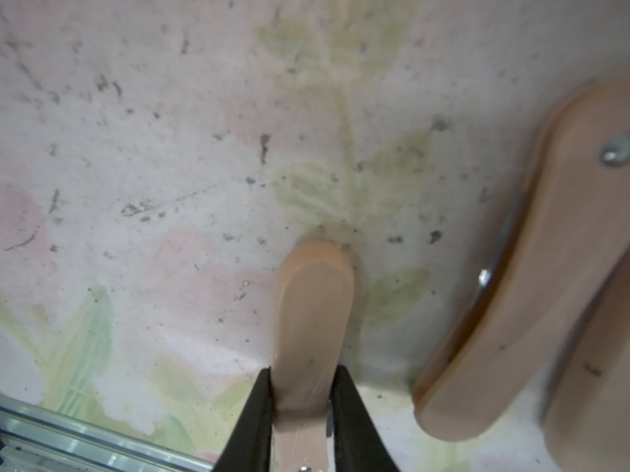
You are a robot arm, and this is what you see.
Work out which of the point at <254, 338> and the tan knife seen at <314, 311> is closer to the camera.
The tan knife seen at <314, 311>
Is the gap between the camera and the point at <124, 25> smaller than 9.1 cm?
Yes
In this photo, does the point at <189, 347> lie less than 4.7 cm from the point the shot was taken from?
No
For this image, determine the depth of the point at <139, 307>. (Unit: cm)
10 cm
